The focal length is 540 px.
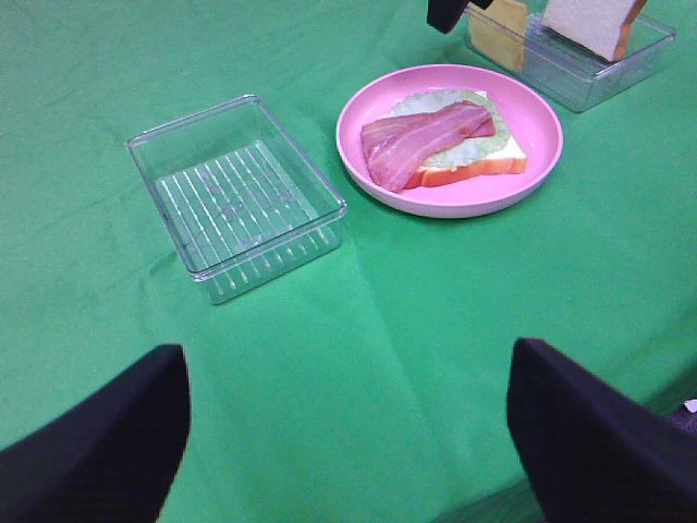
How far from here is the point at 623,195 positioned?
48.3cm

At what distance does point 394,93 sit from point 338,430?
35.8 centimetres

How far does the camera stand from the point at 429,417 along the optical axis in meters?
0.362

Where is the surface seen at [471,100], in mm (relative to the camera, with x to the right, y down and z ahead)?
(125, -138, 542)

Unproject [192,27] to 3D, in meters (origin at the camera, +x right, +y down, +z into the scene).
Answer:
(-0.207, -0.283, 0.729)

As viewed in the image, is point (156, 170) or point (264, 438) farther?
point (156, 170)

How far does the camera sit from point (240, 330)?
415mm

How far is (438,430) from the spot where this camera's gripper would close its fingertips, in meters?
0.261

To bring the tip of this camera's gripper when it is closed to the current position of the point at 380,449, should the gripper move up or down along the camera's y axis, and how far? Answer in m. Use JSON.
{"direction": "down", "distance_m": 0.105}

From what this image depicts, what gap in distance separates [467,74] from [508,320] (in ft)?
0.938

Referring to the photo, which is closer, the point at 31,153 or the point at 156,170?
the point at 156,170

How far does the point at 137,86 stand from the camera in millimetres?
644

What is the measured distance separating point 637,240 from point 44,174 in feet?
1.835

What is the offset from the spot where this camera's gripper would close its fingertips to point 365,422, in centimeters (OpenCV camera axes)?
(1.3, 9.2, 24.2)

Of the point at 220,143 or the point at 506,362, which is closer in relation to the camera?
the point at 506,362

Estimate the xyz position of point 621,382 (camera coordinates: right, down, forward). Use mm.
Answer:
(188, 99, 371)

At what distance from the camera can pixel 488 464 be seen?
0.341 meters

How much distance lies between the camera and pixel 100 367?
0.401 meters

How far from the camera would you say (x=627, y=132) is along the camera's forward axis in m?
0.538

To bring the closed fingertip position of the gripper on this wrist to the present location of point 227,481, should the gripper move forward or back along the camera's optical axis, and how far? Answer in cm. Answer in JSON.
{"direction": "forward", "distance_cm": 22.3}

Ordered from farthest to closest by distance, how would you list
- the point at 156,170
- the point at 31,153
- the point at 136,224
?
1. the point at 31,153
2. the point at 156,170
3. the point at 136,224

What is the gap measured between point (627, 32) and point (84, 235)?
0.593 metres

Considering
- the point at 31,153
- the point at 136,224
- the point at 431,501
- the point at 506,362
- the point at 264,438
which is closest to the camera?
the point at 431,501

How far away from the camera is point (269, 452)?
1.159 feet

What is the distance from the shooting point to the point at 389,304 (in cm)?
42.2

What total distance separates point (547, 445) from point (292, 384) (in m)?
0.299
